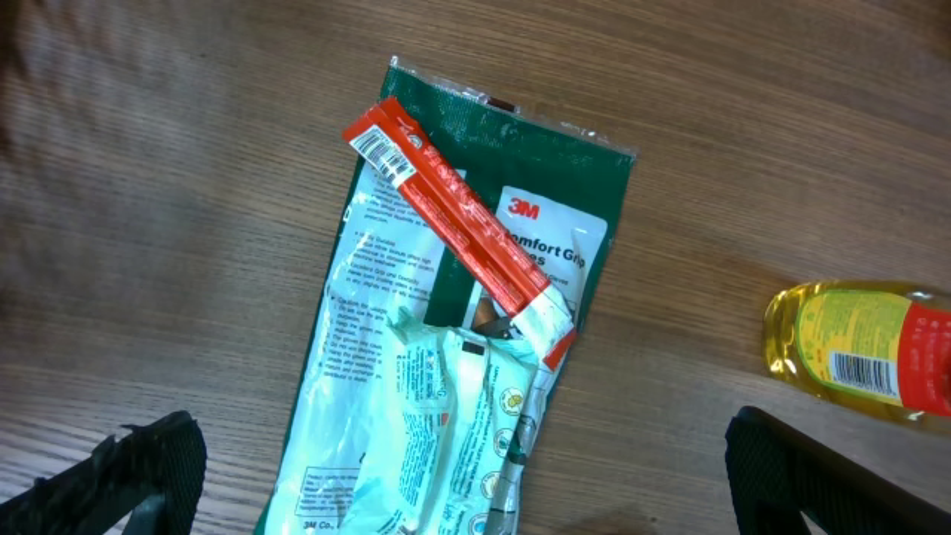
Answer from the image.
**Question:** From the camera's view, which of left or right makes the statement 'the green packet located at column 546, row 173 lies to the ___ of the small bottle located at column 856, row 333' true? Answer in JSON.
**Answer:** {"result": "left"}

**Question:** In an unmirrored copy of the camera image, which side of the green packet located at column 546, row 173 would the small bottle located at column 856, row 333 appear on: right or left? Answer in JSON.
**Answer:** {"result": "right"}

